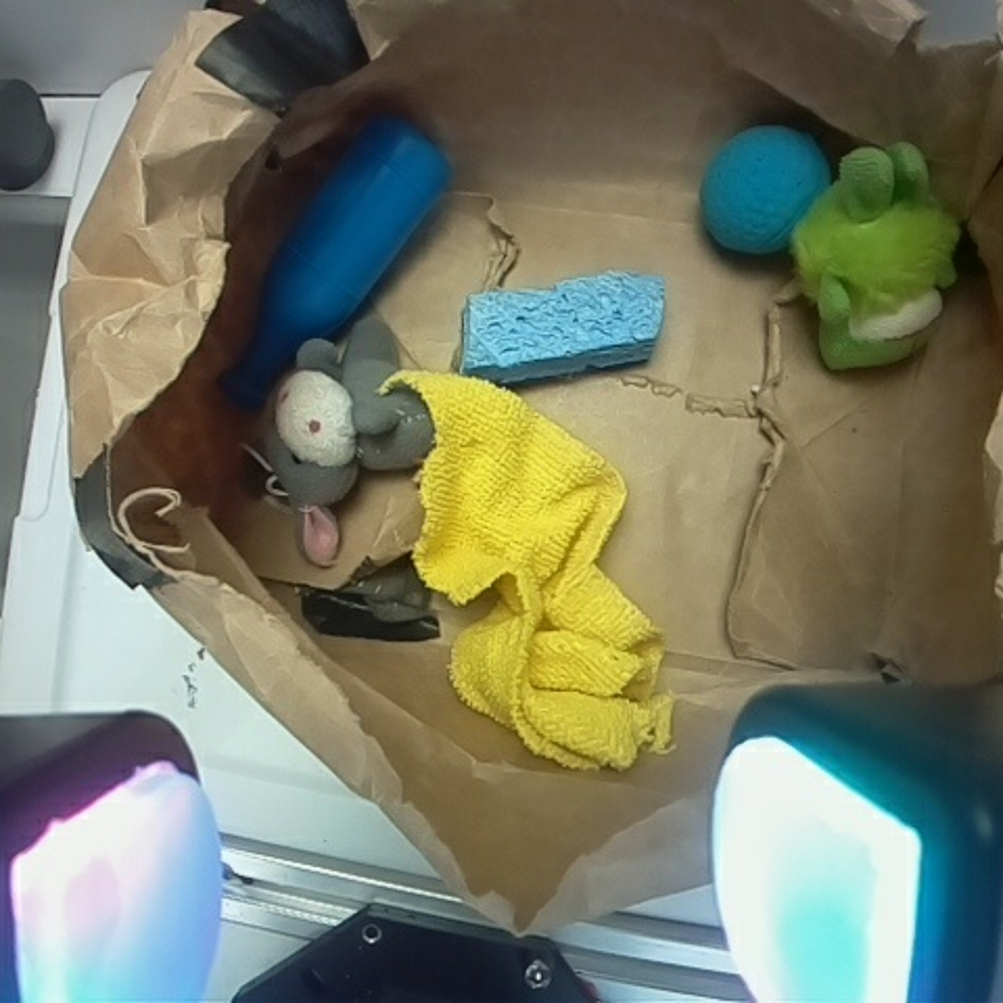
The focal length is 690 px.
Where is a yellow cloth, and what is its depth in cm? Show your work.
Location: (531, 565)
Edge pixels: (430, 591), (603, 549)
Span in pixels = √((603 − 430)² + (591 − 549)²) = 178 px
True span ≈ 5.6 cm
Distance from the camera = focal length × true span ÷ span in pixels = 690 × 5.6 ÷ 178 = 21.7 cm
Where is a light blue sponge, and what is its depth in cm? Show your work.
Location: (561, 324)
Edge pixels: (462, 345), (663, 313)
Span in pixels = √((663 − 462)² + (345 − 313)²) = 204 px
True span ≈ 6.5 cm
Distance from the camera = focal length × true span ÷ span in pixels = 690 × 6.5 ÷ 204 = 22.0 cm
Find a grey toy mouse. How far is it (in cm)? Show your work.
Location: (329, 423)
Edge pixels: (274, 474), (424, 405)
Span in pixels = √((424 − 274)² + (474 − 405)²) = 165 px
True span ≈ 5.2 cm
Distance from the camera = focal length × true span ÷ span in pixels = 690 × 5.2 ÷ 165 = 21.7 cm
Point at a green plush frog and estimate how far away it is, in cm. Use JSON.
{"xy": [876, 255], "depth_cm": 18.8}
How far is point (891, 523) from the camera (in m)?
0.228
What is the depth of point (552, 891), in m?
0.119
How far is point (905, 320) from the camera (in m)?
0.201
